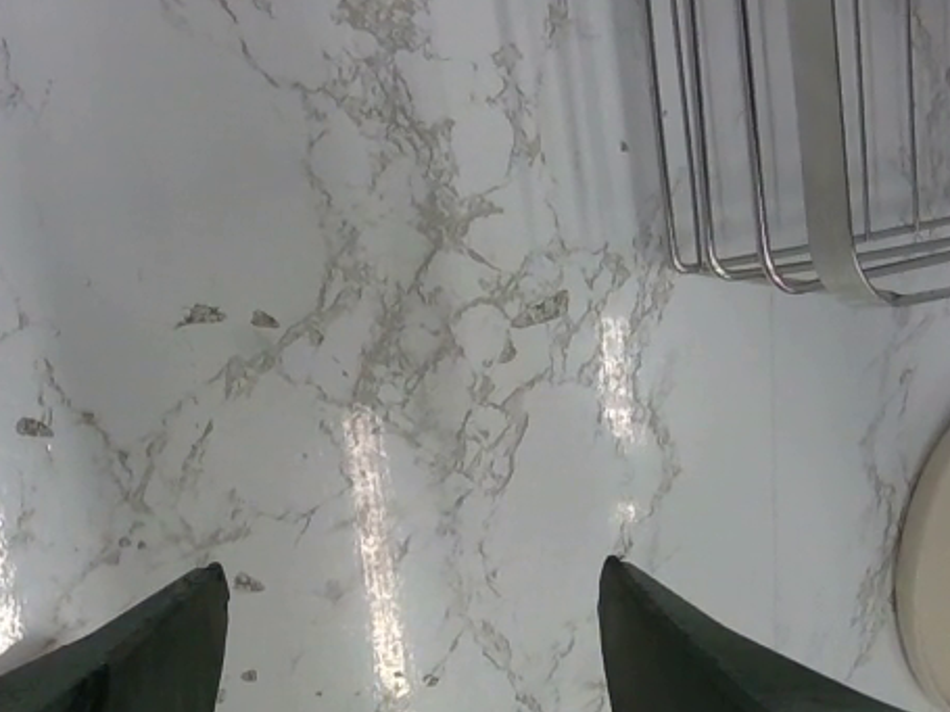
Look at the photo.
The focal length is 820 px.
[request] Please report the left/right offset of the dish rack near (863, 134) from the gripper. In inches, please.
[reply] right: 7.8 in
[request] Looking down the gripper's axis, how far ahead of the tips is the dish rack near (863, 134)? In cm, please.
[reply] 26.4 cm
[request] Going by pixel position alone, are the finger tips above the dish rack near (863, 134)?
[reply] no
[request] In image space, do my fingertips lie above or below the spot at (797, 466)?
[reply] below
